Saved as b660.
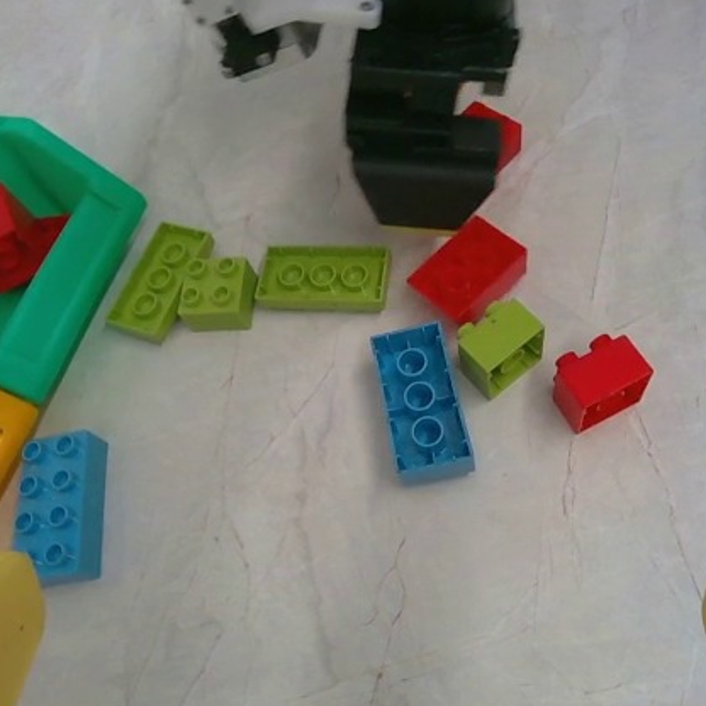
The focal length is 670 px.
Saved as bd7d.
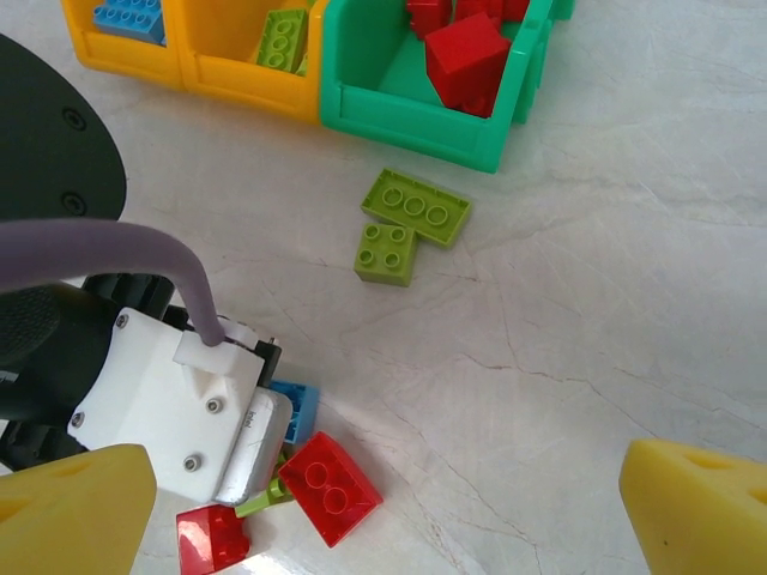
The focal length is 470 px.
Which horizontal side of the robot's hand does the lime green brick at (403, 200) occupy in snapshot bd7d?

Right.

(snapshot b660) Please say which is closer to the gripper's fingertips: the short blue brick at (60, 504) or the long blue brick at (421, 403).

The long blue brick.

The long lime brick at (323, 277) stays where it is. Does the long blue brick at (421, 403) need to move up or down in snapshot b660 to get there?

Up.

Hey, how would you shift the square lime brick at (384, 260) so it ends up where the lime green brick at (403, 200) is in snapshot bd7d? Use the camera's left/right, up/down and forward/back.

12 mm to the right, 40 mm up, 26 mm forward.

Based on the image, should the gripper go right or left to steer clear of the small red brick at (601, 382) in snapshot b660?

Left.

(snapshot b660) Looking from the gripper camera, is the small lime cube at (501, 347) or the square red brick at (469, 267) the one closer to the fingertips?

The small lime cube.

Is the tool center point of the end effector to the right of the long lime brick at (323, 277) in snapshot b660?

Yes.

